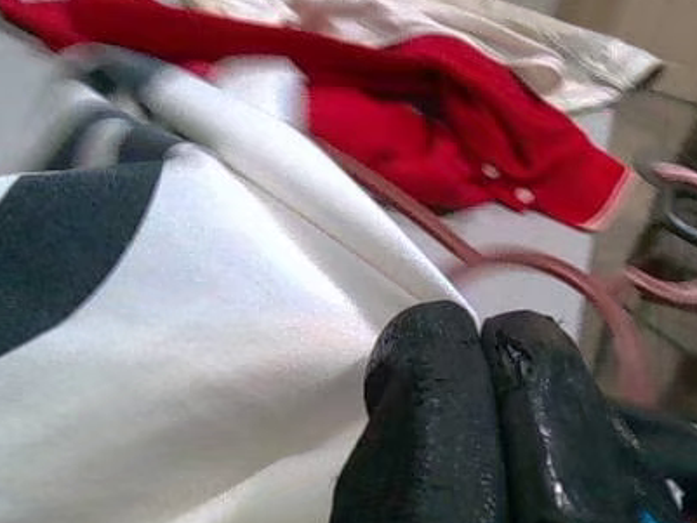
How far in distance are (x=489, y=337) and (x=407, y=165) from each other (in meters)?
0.459

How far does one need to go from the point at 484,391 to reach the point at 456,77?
54.4cm

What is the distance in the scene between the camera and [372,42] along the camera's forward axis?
25.59 inches

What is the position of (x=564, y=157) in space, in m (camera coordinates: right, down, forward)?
(0.184, -0.089, 0.585)

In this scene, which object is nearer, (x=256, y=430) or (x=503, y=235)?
(x=256, y=430)

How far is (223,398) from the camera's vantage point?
0.351 ft

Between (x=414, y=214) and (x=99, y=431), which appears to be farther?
(x=414, y=214)

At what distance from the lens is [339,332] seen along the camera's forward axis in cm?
10.7

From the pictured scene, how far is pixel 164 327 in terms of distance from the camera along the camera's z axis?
4.36 inches

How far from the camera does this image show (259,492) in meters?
0.099

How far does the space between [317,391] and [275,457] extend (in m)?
0.012

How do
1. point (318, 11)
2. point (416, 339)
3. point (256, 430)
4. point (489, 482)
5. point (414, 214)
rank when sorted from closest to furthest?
point (489, 482), point (416, 339), point (256, 430), point (414, 214), point (318, 11)

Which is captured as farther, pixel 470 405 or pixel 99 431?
pixel 99 431

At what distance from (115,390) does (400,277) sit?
47 millimetres

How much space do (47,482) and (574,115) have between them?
710mm

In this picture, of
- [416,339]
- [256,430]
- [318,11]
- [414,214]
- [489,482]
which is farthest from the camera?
[318,11]

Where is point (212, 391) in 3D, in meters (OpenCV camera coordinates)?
(-0.020, 0.020, 0.107)

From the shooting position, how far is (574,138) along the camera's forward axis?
601 mm

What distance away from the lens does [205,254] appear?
0.373ft

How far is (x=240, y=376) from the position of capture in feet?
0.351

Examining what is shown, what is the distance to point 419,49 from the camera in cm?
60.6

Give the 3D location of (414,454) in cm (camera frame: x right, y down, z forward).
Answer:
(0.6, 1.7, 6.1)

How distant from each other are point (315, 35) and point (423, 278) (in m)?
0.511
